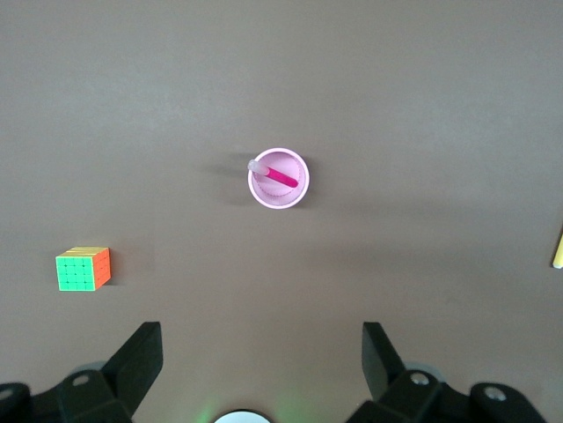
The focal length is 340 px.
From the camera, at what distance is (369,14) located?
0.551 metres

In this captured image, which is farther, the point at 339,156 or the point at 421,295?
the point at 421,295

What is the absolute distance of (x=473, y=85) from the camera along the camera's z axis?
1.905ft

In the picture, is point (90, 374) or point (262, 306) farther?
point (262, 306)

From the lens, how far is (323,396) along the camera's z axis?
686mm

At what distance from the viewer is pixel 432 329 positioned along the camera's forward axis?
26.21 inches

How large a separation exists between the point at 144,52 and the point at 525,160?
68.6cm

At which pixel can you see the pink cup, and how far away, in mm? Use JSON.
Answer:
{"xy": [303, 190], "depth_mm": 525}

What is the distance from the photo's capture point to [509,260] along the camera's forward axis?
2.116 feet

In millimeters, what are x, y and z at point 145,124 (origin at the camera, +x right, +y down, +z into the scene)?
(-233, -153, 573)

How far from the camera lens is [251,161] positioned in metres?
0.493

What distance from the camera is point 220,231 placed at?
2.011 feet

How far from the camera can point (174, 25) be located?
0.544 metres

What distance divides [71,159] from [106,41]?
0.665 ft

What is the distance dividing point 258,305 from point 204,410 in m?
0.253

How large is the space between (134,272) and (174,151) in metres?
0.235

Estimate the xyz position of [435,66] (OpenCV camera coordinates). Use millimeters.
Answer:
(257, -251, 572)

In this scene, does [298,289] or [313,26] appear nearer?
[313,26]
